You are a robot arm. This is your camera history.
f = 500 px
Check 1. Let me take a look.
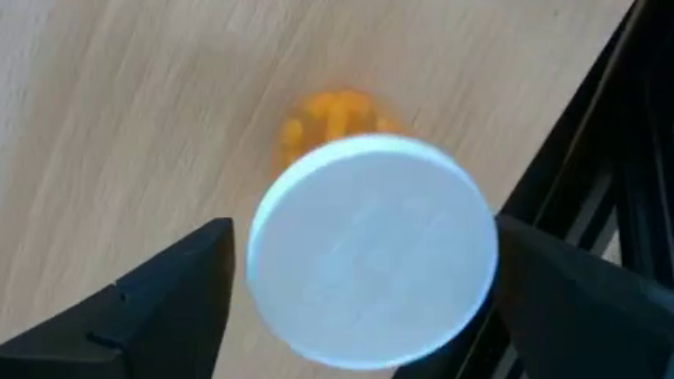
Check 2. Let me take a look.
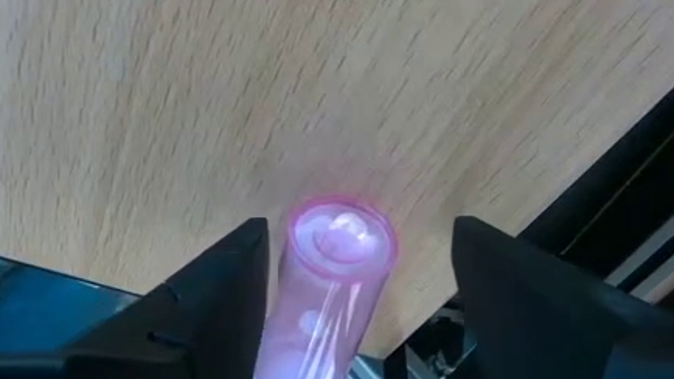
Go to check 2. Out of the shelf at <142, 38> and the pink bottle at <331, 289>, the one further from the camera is the pink bottle.
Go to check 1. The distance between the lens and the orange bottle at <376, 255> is 9.0 cm.
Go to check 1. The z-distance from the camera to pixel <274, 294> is 9.2 cm.
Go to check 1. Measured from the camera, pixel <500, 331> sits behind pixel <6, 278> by 6.7 cm.
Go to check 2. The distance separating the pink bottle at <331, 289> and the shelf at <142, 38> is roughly 6.3 cm.
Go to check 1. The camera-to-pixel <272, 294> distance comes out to 9.2 cm.
